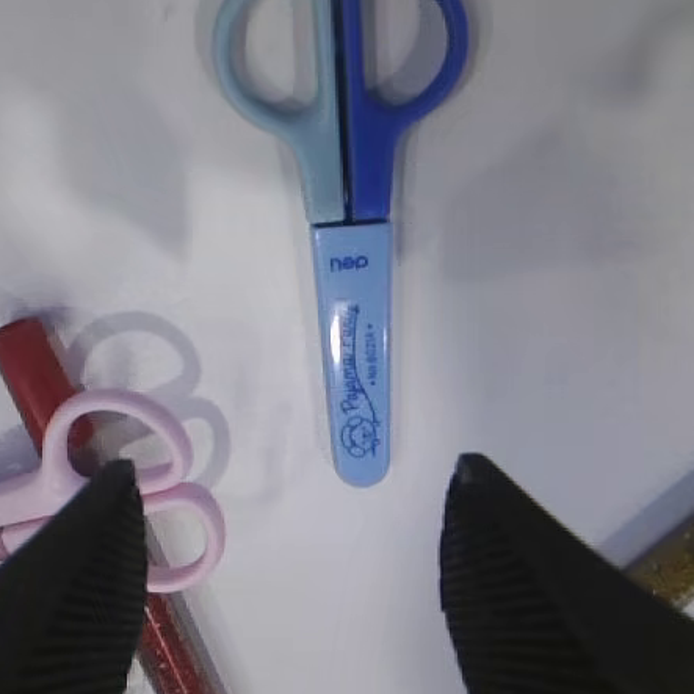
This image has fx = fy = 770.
claw tip to the blue scissors distance	8 centimeters
